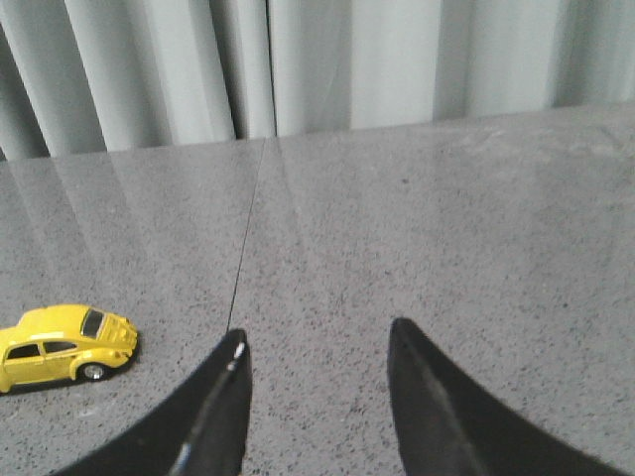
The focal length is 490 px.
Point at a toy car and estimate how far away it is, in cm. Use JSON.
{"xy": [63, 341], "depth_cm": 31.0}
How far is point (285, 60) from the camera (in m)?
0.657
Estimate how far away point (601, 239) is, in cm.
40.9
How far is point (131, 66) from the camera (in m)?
0.679
